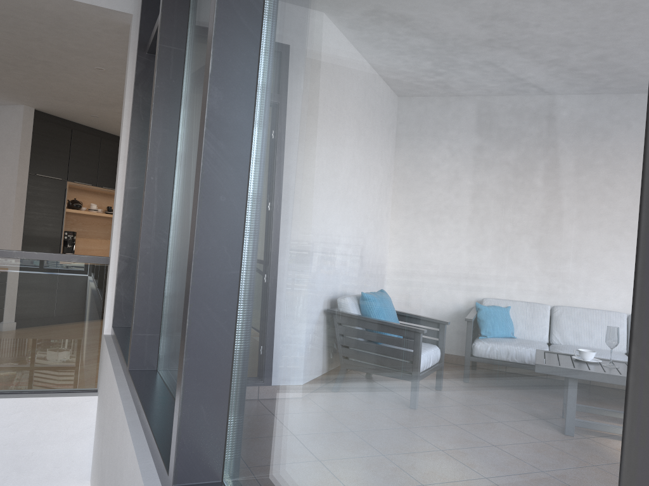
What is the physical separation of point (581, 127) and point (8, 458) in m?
3.92

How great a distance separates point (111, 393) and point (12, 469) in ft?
4.51

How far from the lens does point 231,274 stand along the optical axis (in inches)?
55.2

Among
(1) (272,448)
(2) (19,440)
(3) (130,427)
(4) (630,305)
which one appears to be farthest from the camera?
(2) (19,440)

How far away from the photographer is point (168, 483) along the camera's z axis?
4.60ft

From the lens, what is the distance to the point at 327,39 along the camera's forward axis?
103cm

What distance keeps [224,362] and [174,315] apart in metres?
0.92

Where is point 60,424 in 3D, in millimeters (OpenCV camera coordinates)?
(-1667, 1150, 3549)

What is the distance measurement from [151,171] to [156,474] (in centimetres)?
139

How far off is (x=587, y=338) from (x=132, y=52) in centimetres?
378

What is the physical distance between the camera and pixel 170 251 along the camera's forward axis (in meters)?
2.49

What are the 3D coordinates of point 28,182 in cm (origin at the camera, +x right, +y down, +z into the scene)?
(-359, -74, 683)

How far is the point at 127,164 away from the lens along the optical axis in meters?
3.63

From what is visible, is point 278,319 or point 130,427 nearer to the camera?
point 278,319

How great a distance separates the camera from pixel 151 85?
368 cm

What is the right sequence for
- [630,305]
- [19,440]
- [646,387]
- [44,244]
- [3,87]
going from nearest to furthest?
[646,387] → [630,305] → [19,440] → [3,87] → [44,244]

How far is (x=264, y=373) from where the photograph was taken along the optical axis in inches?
46.8

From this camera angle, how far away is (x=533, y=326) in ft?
1.68

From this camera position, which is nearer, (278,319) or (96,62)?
(278,319)

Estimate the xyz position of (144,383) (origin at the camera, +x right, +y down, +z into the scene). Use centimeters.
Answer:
(-73, 57, 228)

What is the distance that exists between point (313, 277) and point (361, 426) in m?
0.29

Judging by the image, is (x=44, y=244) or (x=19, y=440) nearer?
(x=19, y=440)

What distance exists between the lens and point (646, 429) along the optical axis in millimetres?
275
